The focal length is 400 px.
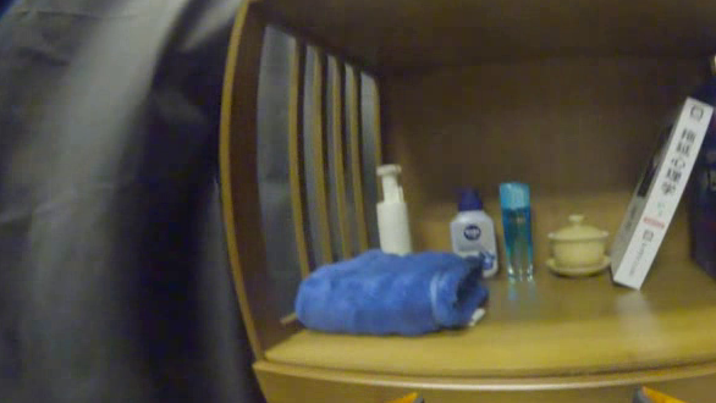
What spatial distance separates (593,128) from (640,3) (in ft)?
0.808

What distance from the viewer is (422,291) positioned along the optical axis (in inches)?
12.83

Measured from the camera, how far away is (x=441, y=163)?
24.03 inches

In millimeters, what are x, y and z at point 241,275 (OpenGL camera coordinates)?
(-105, -66, -333)

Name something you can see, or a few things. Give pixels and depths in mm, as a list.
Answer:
- white pump bottle (392, 210): 539 mm
- countertop (594, 324): 274 mm
- rolled blue towel (390, 292): 336 mm
- saucer (579, 272): 424 mm

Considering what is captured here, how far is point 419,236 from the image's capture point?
626mm

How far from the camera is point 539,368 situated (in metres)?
0.225

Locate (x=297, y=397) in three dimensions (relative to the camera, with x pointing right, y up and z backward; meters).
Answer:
(-0.066, -0.177, -0.297)

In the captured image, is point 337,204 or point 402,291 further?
point 337,204

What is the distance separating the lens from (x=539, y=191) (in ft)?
1.784

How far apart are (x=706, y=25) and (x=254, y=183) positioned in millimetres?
554

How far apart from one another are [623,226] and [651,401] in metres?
0.436

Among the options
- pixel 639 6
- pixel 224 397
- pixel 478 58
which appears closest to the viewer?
pixel 639 6

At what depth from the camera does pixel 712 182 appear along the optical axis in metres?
0.317

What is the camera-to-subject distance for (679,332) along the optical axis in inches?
8.32

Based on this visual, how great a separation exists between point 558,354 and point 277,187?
2.132 feet

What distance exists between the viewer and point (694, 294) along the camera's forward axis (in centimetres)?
27.8

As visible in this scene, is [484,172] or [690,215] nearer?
[690,215]
